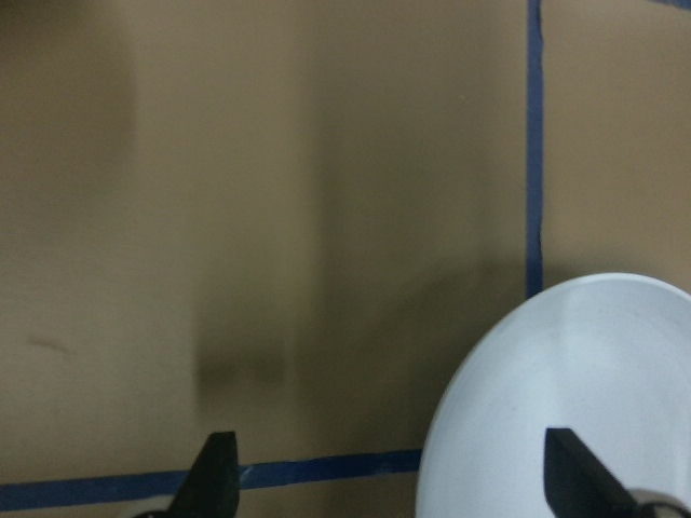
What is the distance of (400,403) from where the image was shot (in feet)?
0.729

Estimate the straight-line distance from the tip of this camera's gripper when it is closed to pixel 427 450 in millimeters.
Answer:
51

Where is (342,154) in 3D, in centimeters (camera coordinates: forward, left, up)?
(21.5, 0.2, 4.6)

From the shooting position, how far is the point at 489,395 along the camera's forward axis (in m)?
0.231

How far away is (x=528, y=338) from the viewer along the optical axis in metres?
0.233

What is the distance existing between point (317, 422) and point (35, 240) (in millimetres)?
130

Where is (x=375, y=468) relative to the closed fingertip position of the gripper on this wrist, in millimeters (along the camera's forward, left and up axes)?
(58, 1, -33)

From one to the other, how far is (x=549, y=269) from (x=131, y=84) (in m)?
0.203

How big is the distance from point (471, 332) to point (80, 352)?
0.537 ft

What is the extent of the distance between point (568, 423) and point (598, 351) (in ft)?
0.128

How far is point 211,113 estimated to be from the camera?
199 mm

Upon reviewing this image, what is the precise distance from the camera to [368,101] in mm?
219

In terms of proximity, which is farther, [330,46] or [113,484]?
[330,46]

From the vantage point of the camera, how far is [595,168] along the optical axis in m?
0.256

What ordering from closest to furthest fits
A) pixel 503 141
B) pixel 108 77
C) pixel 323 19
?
1. pixel 108 77
2. pixel 323 19
3. pixel 503 141

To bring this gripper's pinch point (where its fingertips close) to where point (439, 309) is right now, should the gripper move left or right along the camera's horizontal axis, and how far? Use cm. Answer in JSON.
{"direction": "right", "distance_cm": 2.9}

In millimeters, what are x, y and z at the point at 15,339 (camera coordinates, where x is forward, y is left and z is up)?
(180, 120, -28)

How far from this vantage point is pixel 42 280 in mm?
182

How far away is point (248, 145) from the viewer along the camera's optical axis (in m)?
0.204

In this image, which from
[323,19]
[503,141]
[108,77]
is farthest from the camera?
[503,141]

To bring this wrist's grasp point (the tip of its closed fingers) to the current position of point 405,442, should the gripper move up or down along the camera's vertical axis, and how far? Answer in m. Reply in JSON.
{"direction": "down", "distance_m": 0.024}

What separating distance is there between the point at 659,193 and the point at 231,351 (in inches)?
9.26

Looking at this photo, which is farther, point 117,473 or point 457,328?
point 457,328

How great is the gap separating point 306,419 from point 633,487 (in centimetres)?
18.0

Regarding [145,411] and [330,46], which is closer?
[145,411]

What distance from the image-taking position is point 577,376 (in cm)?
24.7

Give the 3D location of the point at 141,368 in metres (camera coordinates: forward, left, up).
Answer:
(0.192, 0.079, -0.041)
